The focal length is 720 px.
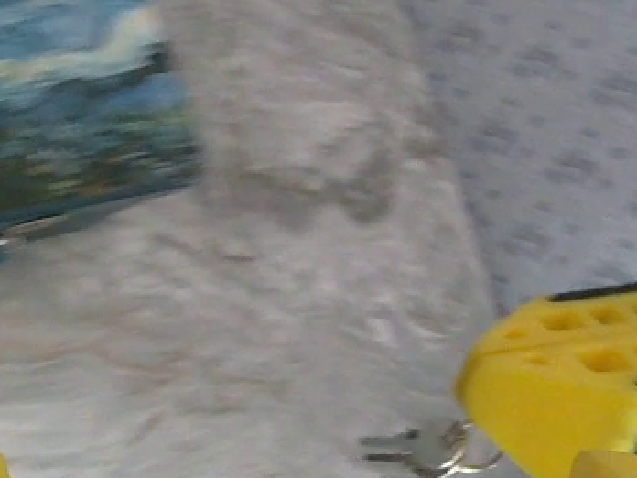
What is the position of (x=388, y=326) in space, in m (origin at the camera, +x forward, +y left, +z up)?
(0.546, -0.052, -0.066)

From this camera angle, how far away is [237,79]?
47.4cm

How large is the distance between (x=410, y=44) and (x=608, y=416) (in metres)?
0.640

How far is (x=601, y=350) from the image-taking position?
0.558ft

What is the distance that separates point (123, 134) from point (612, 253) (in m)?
0.581

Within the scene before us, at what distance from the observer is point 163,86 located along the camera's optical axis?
298mm

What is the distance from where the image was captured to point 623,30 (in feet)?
2.314

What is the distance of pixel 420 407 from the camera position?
1.810ft

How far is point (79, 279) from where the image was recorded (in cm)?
32.7

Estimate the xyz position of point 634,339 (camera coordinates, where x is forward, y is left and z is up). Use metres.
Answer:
(0.173, -0.074, -0.024)

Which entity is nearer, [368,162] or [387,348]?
[387,348]

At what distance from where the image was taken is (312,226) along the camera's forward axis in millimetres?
499

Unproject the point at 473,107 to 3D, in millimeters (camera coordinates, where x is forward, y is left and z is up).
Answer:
(790, -167, 144)

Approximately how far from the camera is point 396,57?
707 millimetres

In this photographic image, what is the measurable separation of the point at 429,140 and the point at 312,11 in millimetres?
192

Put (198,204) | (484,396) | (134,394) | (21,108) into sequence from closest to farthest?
(484,396), (21,108), (134,394), (198,204)

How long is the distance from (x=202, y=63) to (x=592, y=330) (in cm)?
33.3

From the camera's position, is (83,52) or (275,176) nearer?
(83,52)

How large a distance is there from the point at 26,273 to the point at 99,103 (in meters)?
0.089

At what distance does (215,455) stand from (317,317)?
13.4 cm

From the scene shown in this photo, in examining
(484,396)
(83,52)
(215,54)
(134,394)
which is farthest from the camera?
(215,54)

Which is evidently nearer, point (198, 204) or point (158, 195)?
point (158, 195)

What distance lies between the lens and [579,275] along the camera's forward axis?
0.740 m
